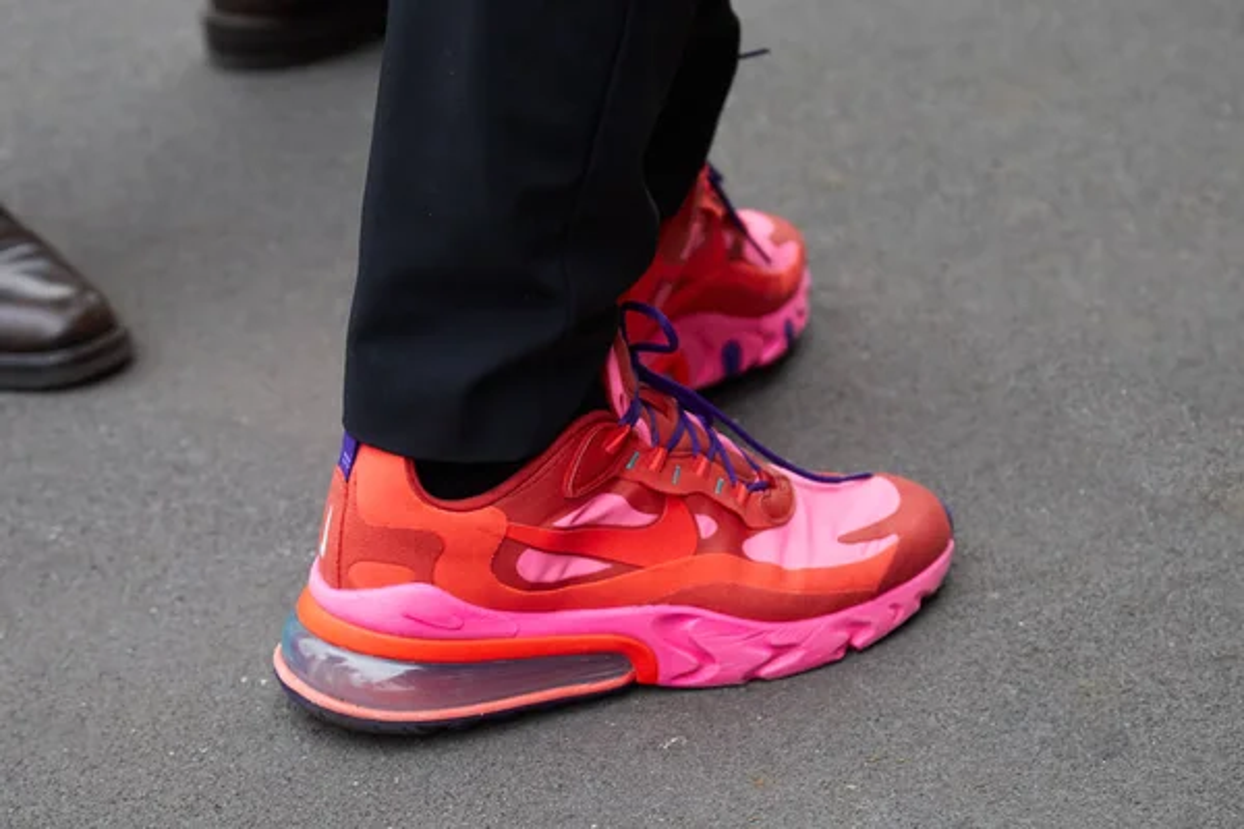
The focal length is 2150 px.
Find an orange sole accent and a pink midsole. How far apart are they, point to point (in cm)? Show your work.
Orange sole accent: at (467, 647), depth ≈ 91.8 cm
Pink midsole: at (658, 629), depth ≈ 94.6 cm
Gap across the image ≈ 8.2 cm
Depth gap = 94.6 - 91.8 = 2.8 cm
Distance = √(gap across the image² + depth gap²) = √(8.2² + 2.8²) = 8.7 cm
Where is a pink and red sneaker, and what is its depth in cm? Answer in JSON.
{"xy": [598, 568], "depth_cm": 93.5}
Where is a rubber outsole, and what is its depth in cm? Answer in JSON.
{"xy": [554, 693], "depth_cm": 93.8}
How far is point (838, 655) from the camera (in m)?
0.968
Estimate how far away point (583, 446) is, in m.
0.908
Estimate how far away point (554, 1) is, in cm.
80.1
